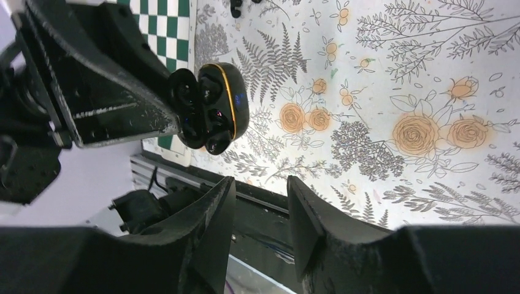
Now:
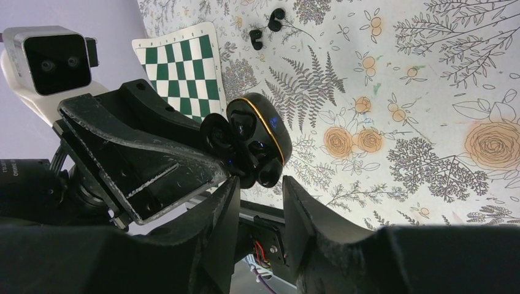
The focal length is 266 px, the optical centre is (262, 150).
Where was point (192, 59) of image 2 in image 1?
[168, 14]
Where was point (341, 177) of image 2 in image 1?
[288, 151]
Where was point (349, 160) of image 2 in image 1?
[299, 135]
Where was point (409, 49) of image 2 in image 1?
[365, 43]
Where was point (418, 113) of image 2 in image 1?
[363, 100]
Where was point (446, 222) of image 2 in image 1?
[367, 198]
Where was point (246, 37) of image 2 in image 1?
[226, 3]
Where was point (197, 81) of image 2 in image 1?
[168, 39]
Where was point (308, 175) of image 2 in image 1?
[259, 146]
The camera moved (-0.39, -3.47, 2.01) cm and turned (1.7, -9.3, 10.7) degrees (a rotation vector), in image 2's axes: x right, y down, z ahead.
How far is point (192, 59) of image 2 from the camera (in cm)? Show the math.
In image 1: (168, 14)
Lens distortion: small
Without the rotation = (168, 14) rotated by (-1.7, 9.3, -10.7) degrees = (194, 45)
Parallax in y = 45 - 59 = -14 px
Pixels from centre = 45 - 150 = -105 px
Depth = (focal length * move down - pixels from centre * move ahead) / parallax = (266 * (-3.47) - (-105) * 2.01) / (-14) = (-923.02 - (-211.05)) / (-14) = -711.97 / (-14) = 50.9 cm
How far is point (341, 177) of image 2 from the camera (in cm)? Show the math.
In image 1: (288, 151)
Lens distortion: small
Without the rotation = (288, 151) rotated by (-1.7, 9.3, -10.7) degrees = (333, 150)
Parallax in y = 150 - 177 = -27 px
Pixels from centre = 150 - 150 = 0 px
Depth = (focal length * move down - pixels from centre * move ahead) / parallax = (266 * (-3.47) - 0 * 2.01) / (-27) = (-923.02 - 0) / (-27) = -923.02 / (-27) = 34.2 cm
